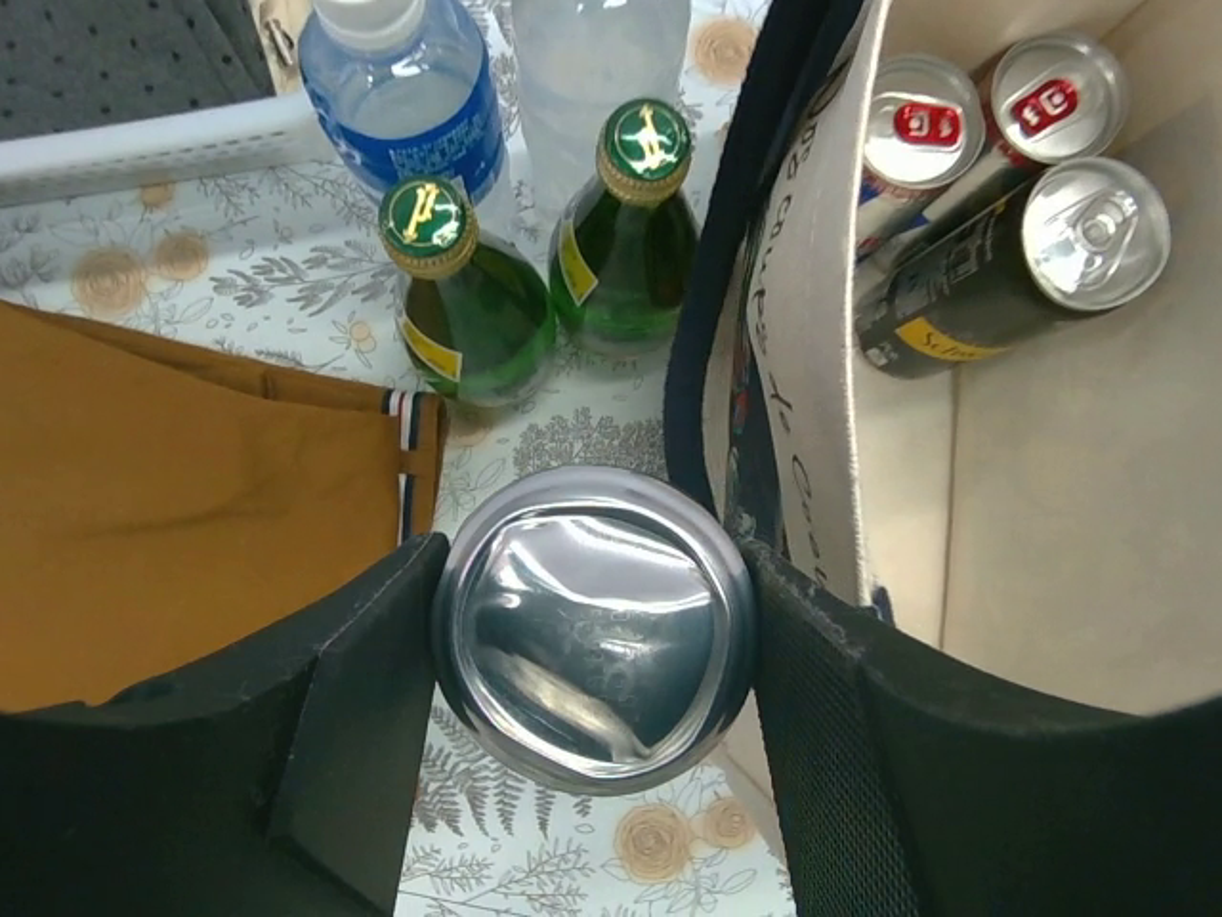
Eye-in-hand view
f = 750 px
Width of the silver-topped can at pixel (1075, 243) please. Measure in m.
0.049 m
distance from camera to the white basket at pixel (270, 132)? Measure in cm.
30.0 cm
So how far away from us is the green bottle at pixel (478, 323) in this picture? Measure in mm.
272 mm
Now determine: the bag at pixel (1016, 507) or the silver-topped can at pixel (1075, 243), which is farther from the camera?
the bag
